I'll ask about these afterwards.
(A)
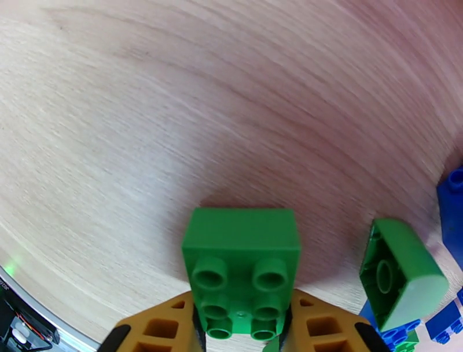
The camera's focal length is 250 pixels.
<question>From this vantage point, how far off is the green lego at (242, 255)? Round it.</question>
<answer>Approximately 6 cm.</answer>
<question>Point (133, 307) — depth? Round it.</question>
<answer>Approximately 11 cm.</answer>
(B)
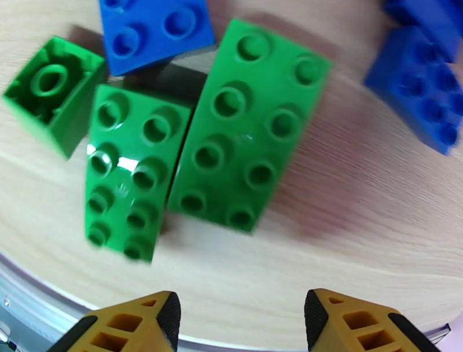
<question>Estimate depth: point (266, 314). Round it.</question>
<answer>Approximately 14 cm.</answer>
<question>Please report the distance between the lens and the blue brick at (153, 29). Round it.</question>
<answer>Approximately 5 cm.</answer>
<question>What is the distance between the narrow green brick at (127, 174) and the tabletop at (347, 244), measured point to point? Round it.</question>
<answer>Approximately 11 cm.</answer>
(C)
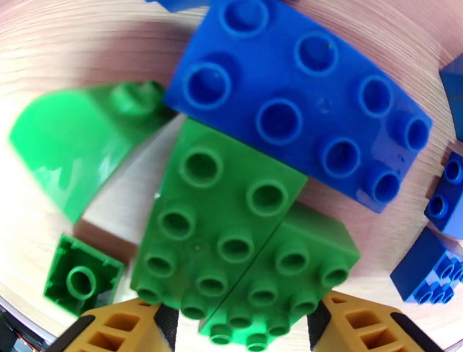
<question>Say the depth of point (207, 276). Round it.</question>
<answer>Approximately 6 cm.</answer>
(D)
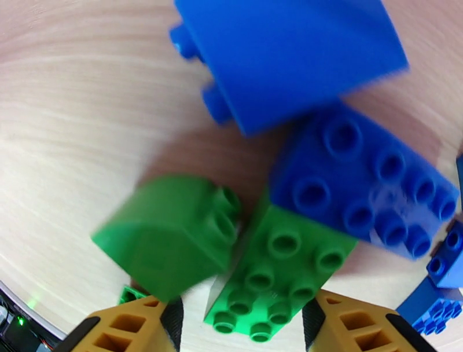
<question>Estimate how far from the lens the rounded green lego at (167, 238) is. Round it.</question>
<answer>Approximately 6 cm.</answer>
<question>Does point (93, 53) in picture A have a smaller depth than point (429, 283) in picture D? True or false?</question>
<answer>True.</answer>
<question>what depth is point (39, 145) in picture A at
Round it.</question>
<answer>Approximately 7 cm.</answer>
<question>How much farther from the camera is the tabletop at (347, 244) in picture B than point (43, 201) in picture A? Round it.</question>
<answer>3 cm.</answer>
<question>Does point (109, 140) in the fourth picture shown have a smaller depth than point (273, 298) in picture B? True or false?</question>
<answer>True.</answer>
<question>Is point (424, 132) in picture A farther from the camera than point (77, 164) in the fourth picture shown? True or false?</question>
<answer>False.</answer>
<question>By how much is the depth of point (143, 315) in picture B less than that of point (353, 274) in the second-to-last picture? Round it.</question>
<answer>3 cm.</answer>
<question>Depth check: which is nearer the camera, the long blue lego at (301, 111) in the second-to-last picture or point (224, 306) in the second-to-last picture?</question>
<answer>The long blue lego at (301, 111) in the second-to-last picture.</answer>
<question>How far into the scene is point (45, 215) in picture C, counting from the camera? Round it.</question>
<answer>Approximately 8 cm.</answer>
